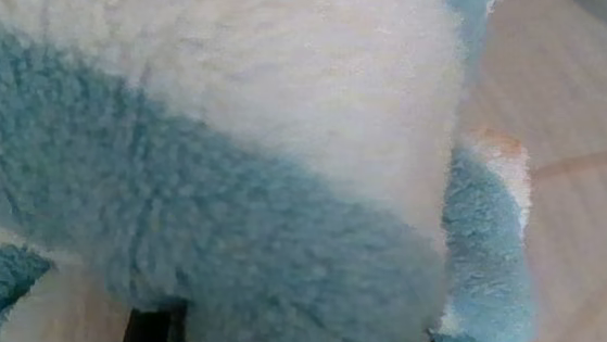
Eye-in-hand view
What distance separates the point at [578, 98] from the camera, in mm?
423
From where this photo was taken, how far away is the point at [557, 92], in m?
0.419
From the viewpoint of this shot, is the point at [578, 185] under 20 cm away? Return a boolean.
false
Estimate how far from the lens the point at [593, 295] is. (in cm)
37.6
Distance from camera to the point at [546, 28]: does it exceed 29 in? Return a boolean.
false
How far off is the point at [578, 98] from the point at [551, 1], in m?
0.060
